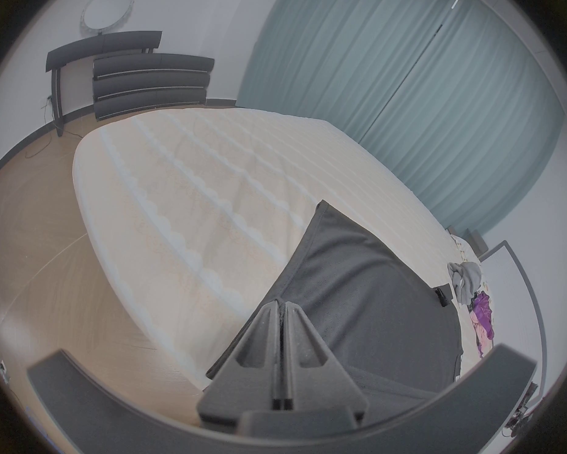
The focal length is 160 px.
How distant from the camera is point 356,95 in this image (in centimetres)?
107.6

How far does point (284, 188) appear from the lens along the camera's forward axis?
0.284 metres

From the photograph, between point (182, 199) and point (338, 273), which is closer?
point (182, 199)

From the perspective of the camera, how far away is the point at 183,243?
155 millimetres

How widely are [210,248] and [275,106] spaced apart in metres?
1.960

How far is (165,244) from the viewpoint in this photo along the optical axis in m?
0.145

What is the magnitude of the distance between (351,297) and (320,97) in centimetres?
173.3

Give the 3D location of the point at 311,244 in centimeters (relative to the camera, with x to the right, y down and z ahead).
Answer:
(4.0, 2.5, 22.6)

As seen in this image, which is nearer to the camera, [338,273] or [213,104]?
[338,273]

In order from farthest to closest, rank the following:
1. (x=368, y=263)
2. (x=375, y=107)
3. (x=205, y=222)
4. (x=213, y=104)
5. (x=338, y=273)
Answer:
(x=213, y=104) > (x=375, y=107) > (x=368, y=263) > (x=338, y=273) > (x=205, y=222)

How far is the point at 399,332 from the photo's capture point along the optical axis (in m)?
0.190

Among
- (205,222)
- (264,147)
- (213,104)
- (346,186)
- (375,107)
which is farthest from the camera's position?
(213,104)

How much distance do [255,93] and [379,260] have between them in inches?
86.34

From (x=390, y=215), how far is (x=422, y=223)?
38.1 centimetres

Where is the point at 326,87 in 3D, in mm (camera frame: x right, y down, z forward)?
(405, -1312, 1166)

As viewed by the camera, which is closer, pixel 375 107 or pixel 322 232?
pixel 322 232

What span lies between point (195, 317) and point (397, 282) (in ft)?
1.090

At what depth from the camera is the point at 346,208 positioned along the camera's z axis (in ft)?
1.116

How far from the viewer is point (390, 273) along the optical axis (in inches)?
10.35

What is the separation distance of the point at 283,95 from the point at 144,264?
77.14 inches

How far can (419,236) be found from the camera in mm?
485

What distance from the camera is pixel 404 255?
1.111 ft

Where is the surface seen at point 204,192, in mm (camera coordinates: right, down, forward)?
(-111, -48, 204)
